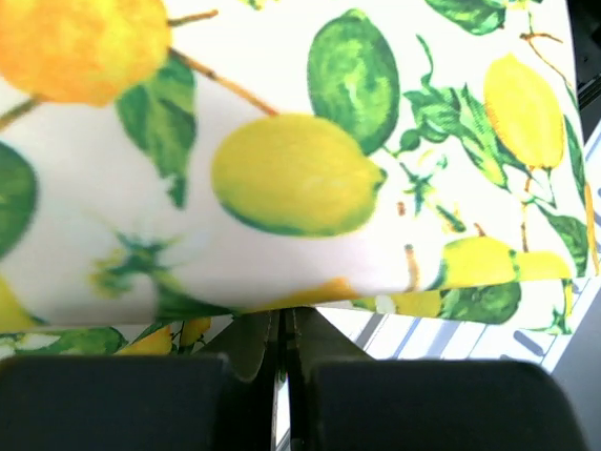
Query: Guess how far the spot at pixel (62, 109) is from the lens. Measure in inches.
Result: Seen from the camera, the spot at pixel (62, 109) lies at a depth of 2.8 in.
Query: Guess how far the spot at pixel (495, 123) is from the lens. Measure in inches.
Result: Seen from the camera, the spot at pixel (495, 123) lies at a depth of 3.4 in.
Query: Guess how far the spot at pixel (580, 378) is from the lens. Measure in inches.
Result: Seen from the camera, the spot at pixel (580, 378) lies at a depth of 1.3 in.
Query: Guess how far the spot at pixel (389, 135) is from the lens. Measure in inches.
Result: Seen from the camera, the spot at pixel (389, 135) lies at a depth of 3.1 in.
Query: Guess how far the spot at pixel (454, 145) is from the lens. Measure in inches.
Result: Seen from the camera, the spot at pixel (454, 145) lies at a depth of 3.3 in.
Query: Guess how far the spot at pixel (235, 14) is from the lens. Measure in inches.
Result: Seen from the camera, the spot at pixel (235, 14) lies at a depth of 3.1 in.
